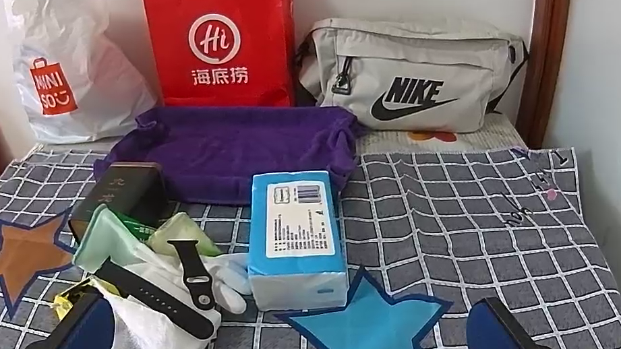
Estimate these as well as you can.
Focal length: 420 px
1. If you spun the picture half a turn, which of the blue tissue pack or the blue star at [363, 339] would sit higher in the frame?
The blue star
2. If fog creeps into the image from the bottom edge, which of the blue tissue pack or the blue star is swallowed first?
The blue star
